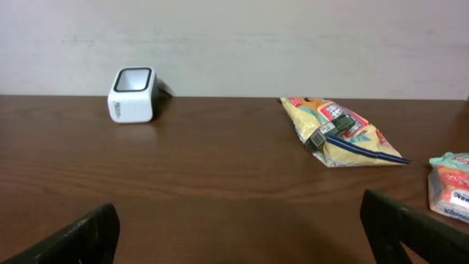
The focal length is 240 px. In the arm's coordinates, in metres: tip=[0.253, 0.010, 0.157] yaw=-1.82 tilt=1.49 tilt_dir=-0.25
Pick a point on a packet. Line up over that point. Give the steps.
Packet: at (448, 177)
Going straight down, the gripper lands: below the picture
Gap right in the picture ≈ 0.280 m
Gap up in the picture ≈ 0.172 m
Picture right, in the arm's axes = (cos(yaw), sin(yaw)) = (cos(-1.82), sin(-1.82)) = (-0.247, -0.969)
Picture up, in the arm's axes = (-sin(yaw), cos(yaw)) = (0.969, -0.247)
Move = gap right × picture right + gap up × picture up = 0.280 × (-0.247, -0.969) + 0.172 × (0.969, -0.247) = (0.098, -0.314) m
New position = tip + move = (0.253, 0.010) + (0.098, -0.314) = (0.351, -0.304) m
Distance to move = √(0.098² + (-0.314)²) = 0.329 m
Lined up to begin with (within 0.02 m)? 0.329 ≥ 0.02, so no
